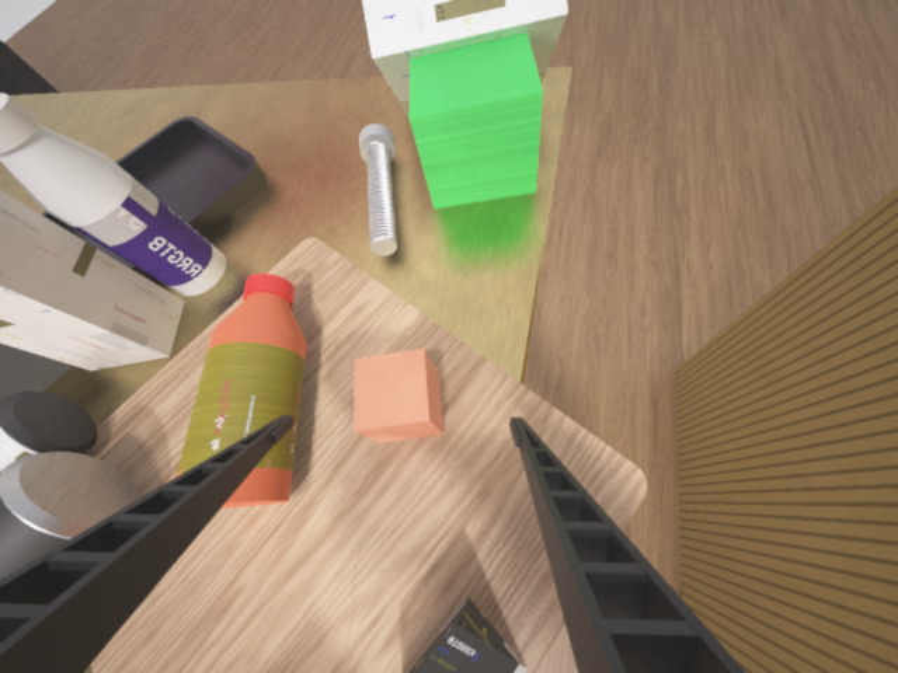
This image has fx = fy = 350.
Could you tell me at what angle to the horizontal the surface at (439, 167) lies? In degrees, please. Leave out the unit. 90
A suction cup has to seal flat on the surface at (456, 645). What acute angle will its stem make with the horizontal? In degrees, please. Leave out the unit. 41
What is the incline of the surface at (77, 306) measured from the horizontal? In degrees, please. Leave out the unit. 90
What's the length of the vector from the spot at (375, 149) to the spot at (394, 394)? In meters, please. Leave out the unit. 0.222
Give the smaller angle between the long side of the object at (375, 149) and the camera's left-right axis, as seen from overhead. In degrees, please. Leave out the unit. 82
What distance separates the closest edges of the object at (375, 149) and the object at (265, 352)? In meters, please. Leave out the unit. 0.060
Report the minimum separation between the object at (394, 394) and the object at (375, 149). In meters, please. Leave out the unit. 0.098
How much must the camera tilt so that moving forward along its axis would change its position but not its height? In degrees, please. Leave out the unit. 63
